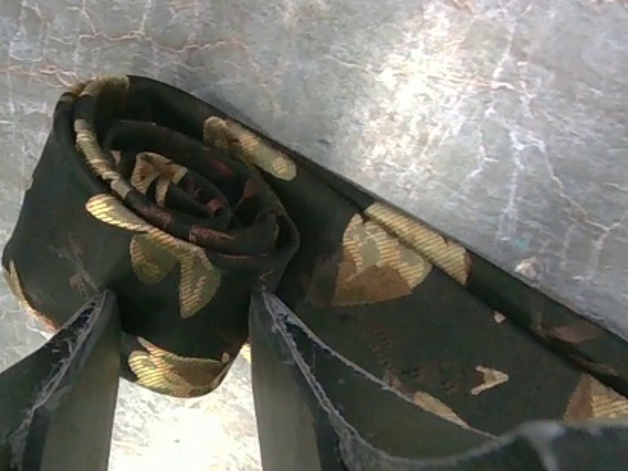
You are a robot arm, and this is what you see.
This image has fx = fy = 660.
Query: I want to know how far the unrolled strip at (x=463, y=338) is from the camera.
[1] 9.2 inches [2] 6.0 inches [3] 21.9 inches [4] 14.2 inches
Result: [2]
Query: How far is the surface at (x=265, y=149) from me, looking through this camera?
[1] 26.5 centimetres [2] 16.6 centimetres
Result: [2]
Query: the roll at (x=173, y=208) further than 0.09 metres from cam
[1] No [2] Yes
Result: [2]
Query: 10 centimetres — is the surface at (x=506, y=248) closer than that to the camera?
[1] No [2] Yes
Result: [1]
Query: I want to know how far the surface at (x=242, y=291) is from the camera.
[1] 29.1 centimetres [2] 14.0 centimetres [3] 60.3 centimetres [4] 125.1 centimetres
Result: [2]
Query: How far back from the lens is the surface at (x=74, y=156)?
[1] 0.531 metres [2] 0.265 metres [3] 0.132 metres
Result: [3]
